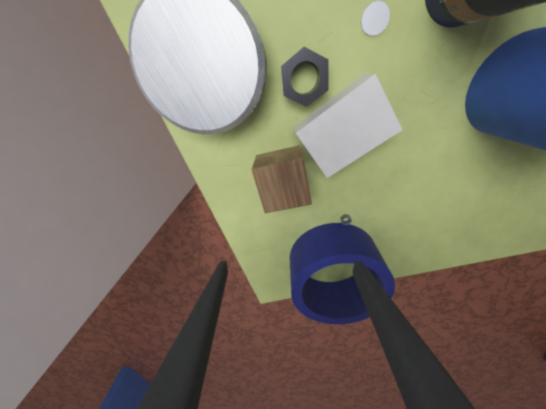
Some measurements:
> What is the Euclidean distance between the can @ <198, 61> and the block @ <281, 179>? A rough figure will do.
It comes to 0.09 meters.
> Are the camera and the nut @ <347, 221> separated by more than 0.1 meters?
Yes
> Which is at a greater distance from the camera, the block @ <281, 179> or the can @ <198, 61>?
The block is the farther one.
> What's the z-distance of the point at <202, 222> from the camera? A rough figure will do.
I'd say 1.03 meters.
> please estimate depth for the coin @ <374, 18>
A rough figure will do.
Somewhere near 0.15 meters.
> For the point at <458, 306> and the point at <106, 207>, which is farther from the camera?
The point at <458, 306> is further away.
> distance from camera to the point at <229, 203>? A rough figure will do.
0.23 meters.
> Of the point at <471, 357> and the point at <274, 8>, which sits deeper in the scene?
Looks like the point at <471, 357>.
